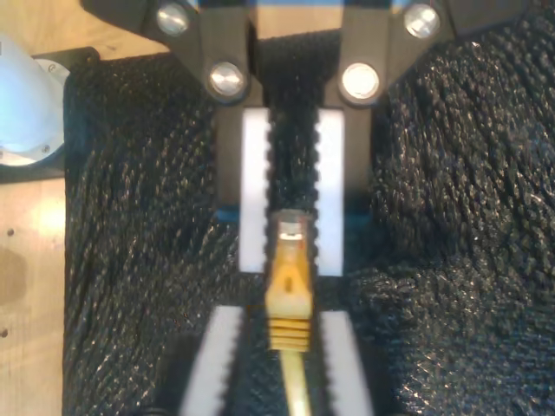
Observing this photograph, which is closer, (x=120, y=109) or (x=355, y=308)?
(x=355, y=308)

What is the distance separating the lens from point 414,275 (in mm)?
398

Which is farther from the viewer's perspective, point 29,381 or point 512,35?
point 29,381

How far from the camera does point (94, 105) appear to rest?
480mm

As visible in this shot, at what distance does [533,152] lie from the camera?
0.400m

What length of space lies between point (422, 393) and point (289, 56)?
29.1cm

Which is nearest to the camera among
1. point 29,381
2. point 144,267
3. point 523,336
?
point 523,336

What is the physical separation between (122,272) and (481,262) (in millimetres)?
284

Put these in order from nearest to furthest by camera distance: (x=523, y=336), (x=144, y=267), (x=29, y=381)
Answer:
(x=523, y=336) < (x=144, y=267) < (x=29, y=381)

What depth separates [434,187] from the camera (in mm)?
409

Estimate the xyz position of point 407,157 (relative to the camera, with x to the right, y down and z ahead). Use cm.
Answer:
(9.7, -3.9, 41.8)

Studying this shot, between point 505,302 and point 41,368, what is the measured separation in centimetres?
44.0

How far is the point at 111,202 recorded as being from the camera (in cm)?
45.3

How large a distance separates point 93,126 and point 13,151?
160 millimetres

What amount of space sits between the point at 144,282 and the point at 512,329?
0.283 m

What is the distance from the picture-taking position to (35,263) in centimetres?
56.5

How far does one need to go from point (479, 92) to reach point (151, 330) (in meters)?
0.321

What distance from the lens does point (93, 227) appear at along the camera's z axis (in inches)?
17.80

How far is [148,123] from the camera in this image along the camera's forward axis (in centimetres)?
46.6

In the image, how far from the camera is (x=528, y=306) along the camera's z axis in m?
0.381

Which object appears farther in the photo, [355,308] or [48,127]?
[48,127]

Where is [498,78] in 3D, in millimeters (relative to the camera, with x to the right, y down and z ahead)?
(169, -101, 420)

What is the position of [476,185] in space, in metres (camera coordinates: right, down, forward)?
(0.146, -0.016, 0.403)
